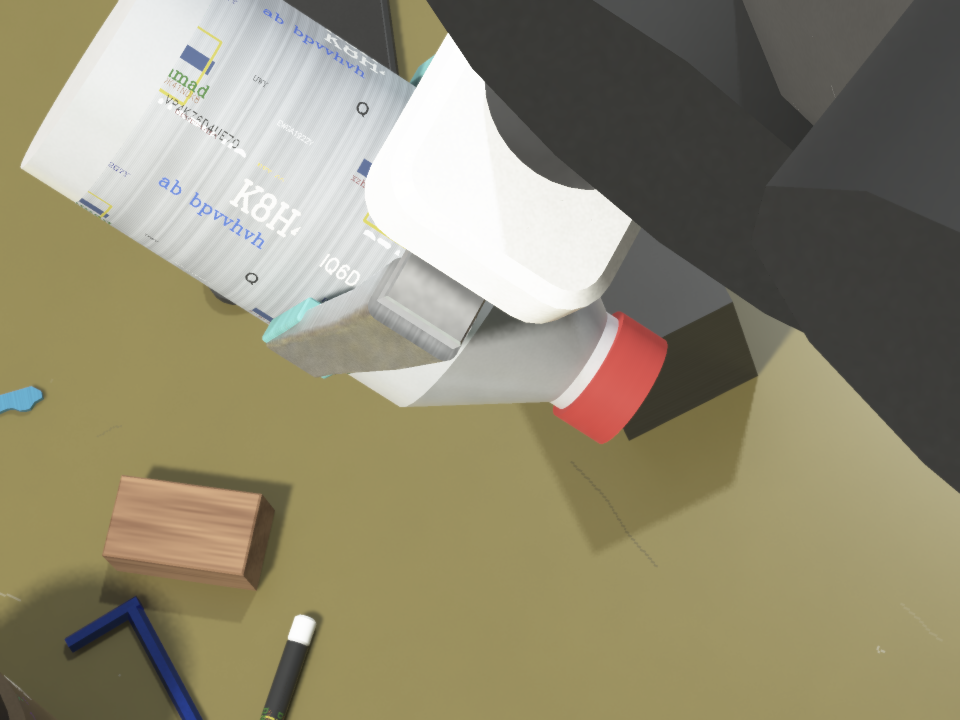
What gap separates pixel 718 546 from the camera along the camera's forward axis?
1.11 m

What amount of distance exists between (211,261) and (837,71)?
14.39 inches

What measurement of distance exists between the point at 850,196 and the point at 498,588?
2.616 ft

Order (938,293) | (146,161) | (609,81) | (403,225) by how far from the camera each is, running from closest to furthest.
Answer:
(938,293)
(609,81)
(403,225)
(146,161)

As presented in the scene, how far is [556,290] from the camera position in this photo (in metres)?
0.68

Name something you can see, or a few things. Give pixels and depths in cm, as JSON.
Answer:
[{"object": "bottle", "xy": [278, 193], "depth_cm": 79.0}]

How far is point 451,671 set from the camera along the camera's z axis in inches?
43.84

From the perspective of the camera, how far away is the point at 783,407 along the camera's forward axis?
1.12 metres

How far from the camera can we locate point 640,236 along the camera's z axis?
1.08 meters

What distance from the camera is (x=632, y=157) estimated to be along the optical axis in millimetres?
558

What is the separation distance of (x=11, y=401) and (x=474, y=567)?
6.85 inches

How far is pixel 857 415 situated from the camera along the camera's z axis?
1117mm

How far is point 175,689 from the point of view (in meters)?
1.12

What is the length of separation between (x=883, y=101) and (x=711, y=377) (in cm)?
77.8

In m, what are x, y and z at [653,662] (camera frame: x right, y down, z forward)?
(0.055, 0.097, 1.102)

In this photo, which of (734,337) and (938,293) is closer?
(938,293)

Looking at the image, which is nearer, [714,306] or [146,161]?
[146,161]

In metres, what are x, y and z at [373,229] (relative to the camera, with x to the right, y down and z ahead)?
(-0.024, -0.030, 0.794)
